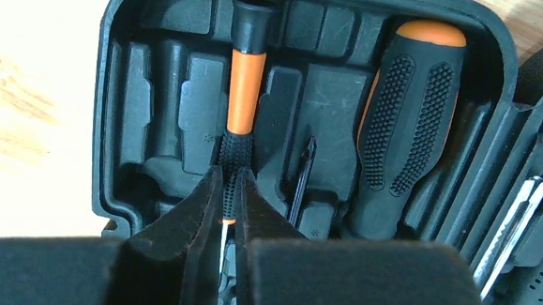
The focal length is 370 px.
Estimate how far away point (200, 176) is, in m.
0.160
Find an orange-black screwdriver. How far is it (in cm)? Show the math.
Location: (409, 112)
Endpoints: (362, 120), (444, 144)
Size in the image = √((444 - 362)² + (144 - 120)²) = 85 px
Actual size ≈ 3.1 cm
Depth = focal length × actual size / size in the image = 370 × 3.1 / 85 = 13.5 cm
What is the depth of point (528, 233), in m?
0.152
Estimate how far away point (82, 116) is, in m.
0.177
